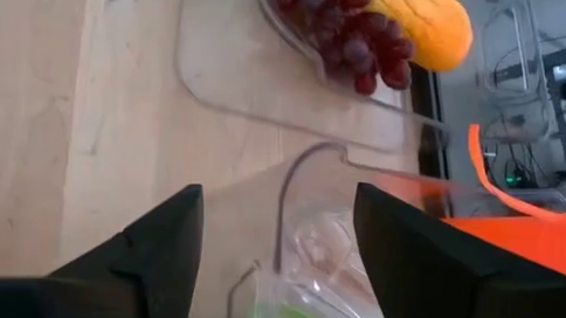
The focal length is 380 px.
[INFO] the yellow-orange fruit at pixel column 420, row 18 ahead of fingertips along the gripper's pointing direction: 8.3 in.
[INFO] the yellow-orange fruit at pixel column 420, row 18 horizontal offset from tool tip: Right by 5.1 in.
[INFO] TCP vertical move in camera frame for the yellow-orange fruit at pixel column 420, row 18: Up.
